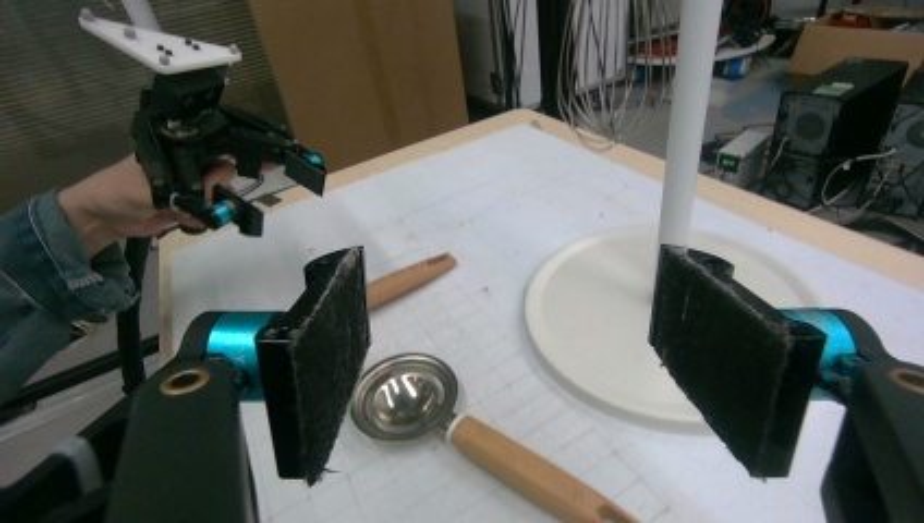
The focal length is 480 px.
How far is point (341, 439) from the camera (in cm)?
31.1
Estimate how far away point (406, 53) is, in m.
1.90
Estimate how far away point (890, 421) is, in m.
0.05
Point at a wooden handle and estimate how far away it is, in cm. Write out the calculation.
Position in the image: (565, 495)
Endpoints: (528, 495), (549, 462)
Size in pixels = sqrt((549 - 528)**2 + (495 - 462)**2) = 39 px
Physical size ~ 2.0 cm
Depth = focal length * physical size / size in pixels = 480 * 2.0 / 39 = 24.6 cm
